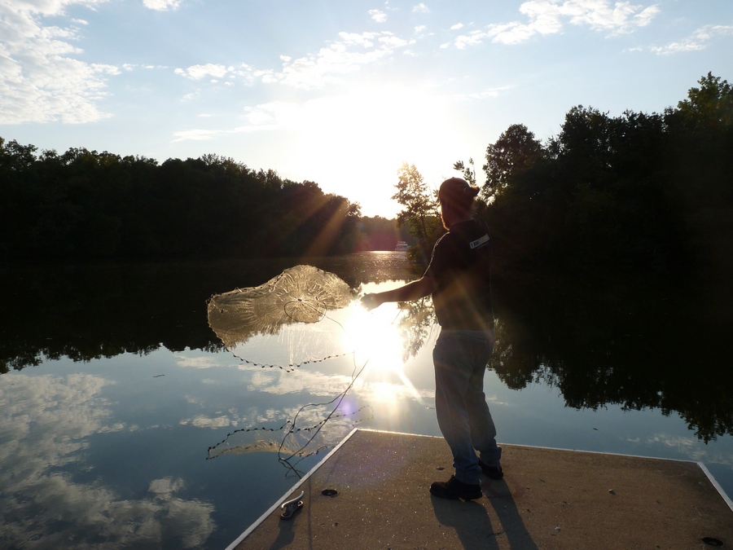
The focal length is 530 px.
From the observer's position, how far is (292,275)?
633cm

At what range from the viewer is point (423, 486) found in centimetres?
431

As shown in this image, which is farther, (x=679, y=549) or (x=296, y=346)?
(x=296, y=346)

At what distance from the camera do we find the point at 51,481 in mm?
5098

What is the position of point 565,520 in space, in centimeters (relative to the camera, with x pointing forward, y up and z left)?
(378, -174, -141)

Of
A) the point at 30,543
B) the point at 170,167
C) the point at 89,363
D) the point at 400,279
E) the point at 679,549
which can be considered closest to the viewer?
the point at 679,549

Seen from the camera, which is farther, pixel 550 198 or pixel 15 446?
pixel 550 198

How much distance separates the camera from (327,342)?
620 centimetres

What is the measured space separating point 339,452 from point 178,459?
1842 millimetres

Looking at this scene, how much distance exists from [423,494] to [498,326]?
1048 cm

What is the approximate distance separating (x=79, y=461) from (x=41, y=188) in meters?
58.8

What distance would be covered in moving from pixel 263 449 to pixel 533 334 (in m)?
9.03

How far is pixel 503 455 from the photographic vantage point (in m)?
5.01

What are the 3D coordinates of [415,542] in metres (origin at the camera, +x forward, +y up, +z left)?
(3.52, -1.76, -0.32)

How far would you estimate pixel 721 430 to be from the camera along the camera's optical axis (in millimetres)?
6781

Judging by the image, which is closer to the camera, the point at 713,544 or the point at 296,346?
the point at 713,544

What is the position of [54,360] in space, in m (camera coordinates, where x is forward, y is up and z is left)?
(10.09, -1.62, 5.91)

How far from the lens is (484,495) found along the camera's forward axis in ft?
13.7

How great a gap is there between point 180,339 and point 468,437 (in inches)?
375

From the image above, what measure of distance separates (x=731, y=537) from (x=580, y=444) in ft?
9.09

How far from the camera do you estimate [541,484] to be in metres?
4.33

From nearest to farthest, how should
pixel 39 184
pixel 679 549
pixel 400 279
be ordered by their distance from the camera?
pixel 679 549 < pixel 400 279 < pixel 39 184

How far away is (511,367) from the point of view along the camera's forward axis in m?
9.87
